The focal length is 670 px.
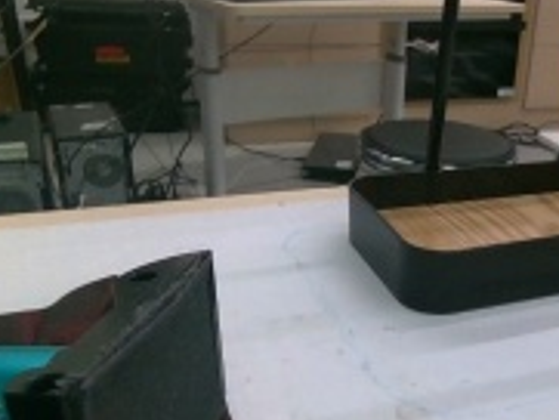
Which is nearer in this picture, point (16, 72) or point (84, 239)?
point (84, 239)

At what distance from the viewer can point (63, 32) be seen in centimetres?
268.9

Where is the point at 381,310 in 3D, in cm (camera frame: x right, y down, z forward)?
(4.4, 4.3, 28.7)

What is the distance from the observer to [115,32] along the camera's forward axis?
271.8cm

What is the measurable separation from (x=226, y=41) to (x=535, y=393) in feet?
7.926

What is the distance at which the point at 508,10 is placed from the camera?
63.91 inches

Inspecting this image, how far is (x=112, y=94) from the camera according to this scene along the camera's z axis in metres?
2.800

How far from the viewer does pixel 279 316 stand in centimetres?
28.5

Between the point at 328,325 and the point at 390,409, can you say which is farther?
the point at 328,325

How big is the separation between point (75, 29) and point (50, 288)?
2552 millimetres

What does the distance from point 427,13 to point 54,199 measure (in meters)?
0.901

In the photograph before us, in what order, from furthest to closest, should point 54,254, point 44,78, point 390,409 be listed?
point 44,78
point 54,254
point 390,409

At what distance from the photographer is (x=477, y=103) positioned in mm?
2864

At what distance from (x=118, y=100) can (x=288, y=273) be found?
2597 millimetres

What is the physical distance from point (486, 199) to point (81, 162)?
1364 millimetres

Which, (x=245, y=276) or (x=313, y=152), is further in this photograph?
(x=313, y=152)

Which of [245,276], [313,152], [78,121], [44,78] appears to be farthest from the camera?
[44,78]

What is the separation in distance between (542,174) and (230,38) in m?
2.258

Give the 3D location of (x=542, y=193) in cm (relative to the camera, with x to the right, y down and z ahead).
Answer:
(15.8, -1.1, 38.6)

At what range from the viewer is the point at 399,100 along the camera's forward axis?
6.783ft

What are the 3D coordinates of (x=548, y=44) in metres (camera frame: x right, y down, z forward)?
(1.173, -0.731, 2.828)

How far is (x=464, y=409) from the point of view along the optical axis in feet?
0.731

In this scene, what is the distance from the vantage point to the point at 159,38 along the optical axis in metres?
2.737
